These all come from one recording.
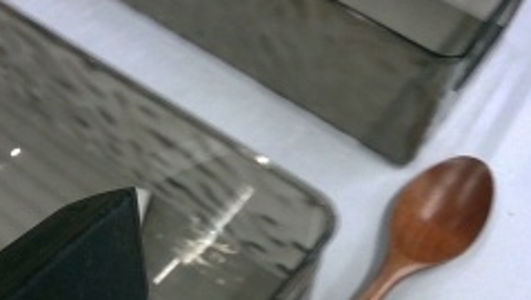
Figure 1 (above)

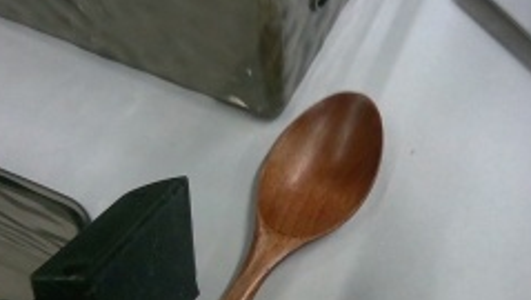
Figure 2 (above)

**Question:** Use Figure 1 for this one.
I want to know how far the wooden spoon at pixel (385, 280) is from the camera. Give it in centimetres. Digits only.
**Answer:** 20.2

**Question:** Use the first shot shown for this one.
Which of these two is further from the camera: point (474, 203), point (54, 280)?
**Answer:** point (474, 203)

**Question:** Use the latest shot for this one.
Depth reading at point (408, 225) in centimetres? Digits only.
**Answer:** 18.3

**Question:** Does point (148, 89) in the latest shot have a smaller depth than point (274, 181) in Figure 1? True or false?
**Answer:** False.

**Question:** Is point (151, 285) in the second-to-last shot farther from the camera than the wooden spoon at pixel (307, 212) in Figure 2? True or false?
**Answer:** True.

